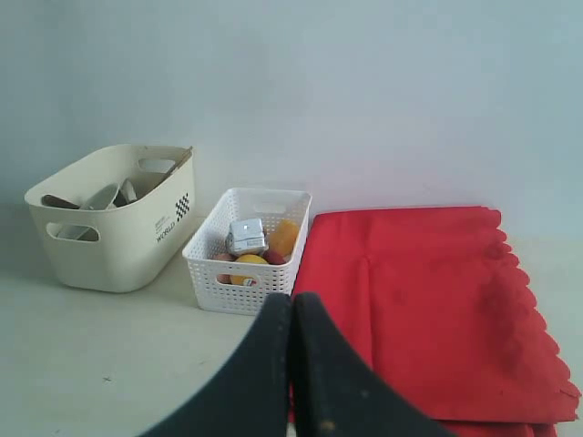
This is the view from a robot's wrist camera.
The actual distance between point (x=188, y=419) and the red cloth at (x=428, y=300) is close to 58.3 centimetres.
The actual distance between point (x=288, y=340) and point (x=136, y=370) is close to 48.9 centimetres.
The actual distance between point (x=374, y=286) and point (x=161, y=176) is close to 41.4 centimetres.
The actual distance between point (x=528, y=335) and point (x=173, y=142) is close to 60.2 centimetres.
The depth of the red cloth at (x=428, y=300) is 60.2 centimetres.
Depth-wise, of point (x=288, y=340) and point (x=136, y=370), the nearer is point (x=288, y=340).
